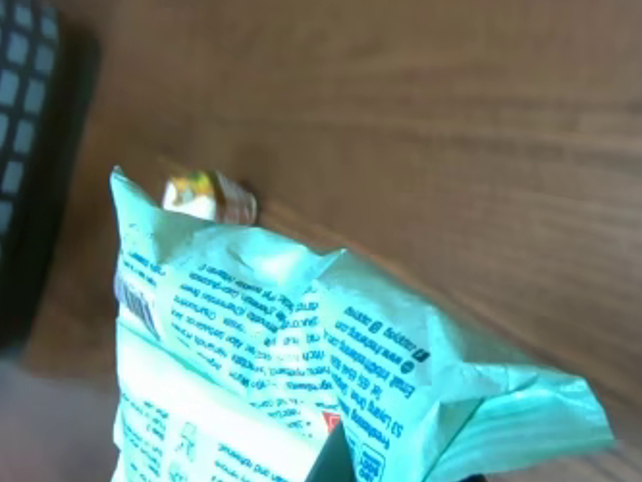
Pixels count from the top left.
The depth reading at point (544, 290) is twenty-nine centimetres.
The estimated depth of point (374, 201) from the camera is thirty-seven centimetres.
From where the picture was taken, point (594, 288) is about twenty-seven centimetres away.
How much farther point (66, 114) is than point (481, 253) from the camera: twenty-eight centimetres.
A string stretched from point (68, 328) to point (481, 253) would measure forty-one centimetres.
